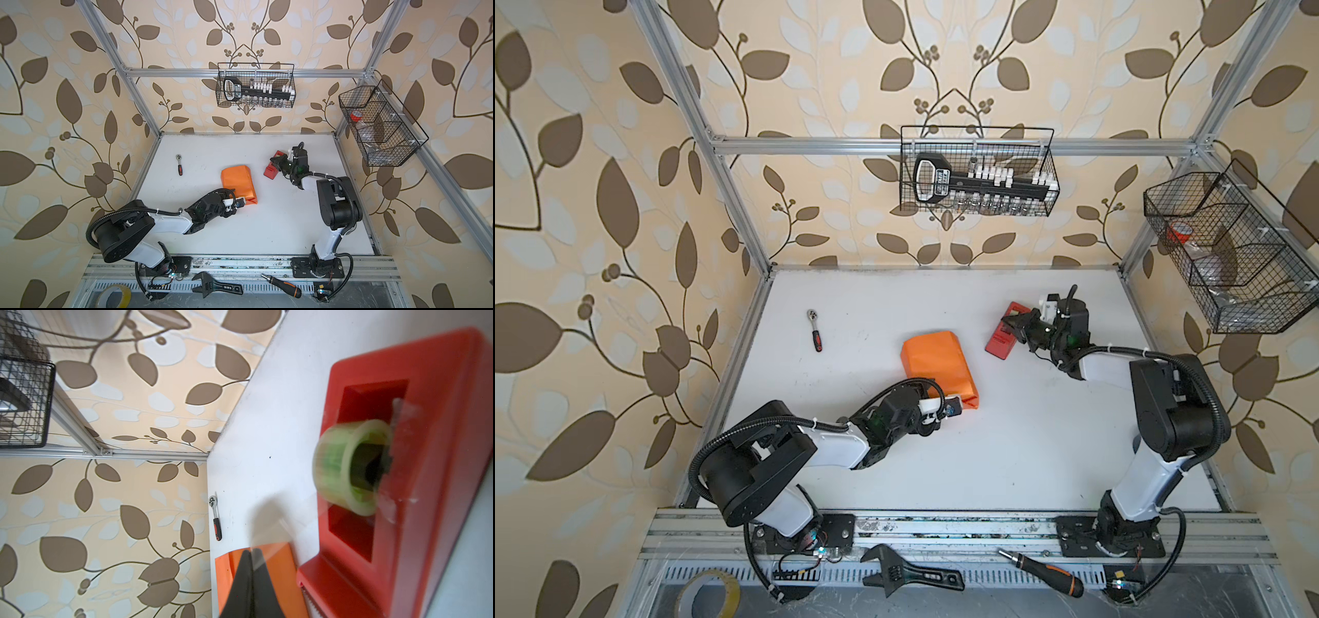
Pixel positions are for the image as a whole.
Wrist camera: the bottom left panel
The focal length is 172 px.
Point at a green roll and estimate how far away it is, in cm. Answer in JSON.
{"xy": [346, 467], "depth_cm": 8.0}
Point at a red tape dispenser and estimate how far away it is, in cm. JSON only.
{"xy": [426, 443], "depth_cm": 6.6}
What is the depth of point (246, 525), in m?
0.375
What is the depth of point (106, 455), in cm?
69.5
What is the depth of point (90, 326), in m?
0.280
